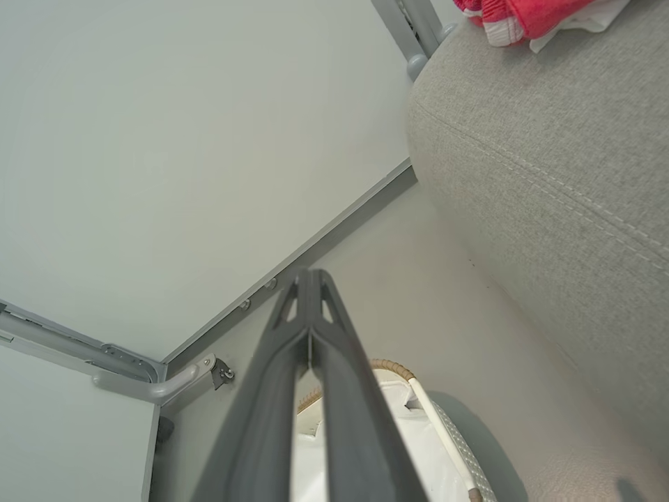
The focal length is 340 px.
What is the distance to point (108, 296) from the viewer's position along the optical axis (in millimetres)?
781

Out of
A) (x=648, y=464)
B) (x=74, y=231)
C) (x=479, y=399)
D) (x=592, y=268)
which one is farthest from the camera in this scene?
(x=74, y=231)

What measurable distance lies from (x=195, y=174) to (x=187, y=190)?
4.0cm

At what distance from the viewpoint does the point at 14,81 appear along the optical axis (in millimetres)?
499

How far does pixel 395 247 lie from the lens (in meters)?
0.762

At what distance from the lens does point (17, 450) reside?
1.753 feet

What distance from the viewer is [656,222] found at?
0.171 metres

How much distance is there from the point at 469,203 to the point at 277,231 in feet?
1.773

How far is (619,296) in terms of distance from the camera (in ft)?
0.622

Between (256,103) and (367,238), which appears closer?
(256,103)

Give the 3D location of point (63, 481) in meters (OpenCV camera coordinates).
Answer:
(-0.529, 0.450, 0.564)

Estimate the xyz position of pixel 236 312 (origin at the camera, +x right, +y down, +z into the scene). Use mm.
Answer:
(-299, 186, 1011)

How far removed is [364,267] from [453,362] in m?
0.304

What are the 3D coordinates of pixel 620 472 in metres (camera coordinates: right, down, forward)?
(0.312, 0.240, 0.365)

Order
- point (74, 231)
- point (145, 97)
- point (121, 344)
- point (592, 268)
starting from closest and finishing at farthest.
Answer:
point (592, 268), point (145, 97), point (74, 231), point (121, 344)

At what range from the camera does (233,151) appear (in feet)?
2.185

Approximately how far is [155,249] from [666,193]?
2.628ft

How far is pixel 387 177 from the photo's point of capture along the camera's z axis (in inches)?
30.78

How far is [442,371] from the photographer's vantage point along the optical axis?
54.9 cm

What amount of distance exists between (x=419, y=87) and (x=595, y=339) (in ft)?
0.967

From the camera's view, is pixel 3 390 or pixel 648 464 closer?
pixel 648 464

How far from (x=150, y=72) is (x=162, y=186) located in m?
0.204

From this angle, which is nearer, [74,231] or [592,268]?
[592,268]
